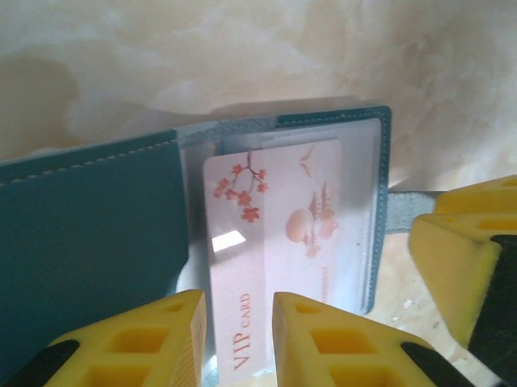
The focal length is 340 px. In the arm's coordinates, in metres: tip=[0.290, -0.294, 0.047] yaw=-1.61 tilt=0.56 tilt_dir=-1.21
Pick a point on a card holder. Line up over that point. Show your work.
Card holder: pixel (79, 241)
Going straight down, the gripper lands at: (212, 279)
Offset right in the image: about -0.038 m
Offset up in the image: about 0.024 m
Image right, in the arm's axes = (cos(yaw), sin(yaw)) = (cos(-1.61), sin(-1.61)) = (-0.039, -0.999)
Image up, in the arm's axes = (-sin(yaw), cos(yaw)) = (0.999, -0.039)
Move = offset right * image right + offset up * image up = -0.038 * (-0.039, -0.999) + 0.024 * (0.999, -0.039) = (0.025, 0.037) m
New position = tip + move = (0.290, -0.294) + (0.025, 0.037) = (0.315, -0.257) m
Distance to move = sqrt(0.025^2 + 0.037^2) = 0.045 m
Lined up already (within 0.02 m)? 0.045 >= 0.02, so no
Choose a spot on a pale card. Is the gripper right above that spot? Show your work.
Pale card: pixel (277, 224)
Going straight down, the gripper lands at: (212, 279)
Offset right in the image: about 0.024 m
Offset up in the image: about 0.014 m
Image right, in the arm's axes = (cos(yaw), sin(yaw)) = (cos(-1.61), sin(-1.61)) = (-0.039, -0.999)
Image up, in the arm's axes = (-sin(yaw), cos(yaw)) = (0.999, -0.039)
Move = offset right * image right + offset up * image up = 0.024 * (-0.039, -0.999) + 0.014 * (0.999, -0.039) = (0.013, -0.025) m
New position = tip + move = (0.290, -0.294) + (0.013, -0.025) = (0.303, -0.319) m
Distance to move = sqrt(0.013^2 + (-0.025)^2) = 0.028 m
Lined up (within 0.02 m)? 0.028 >= 0.02, so no
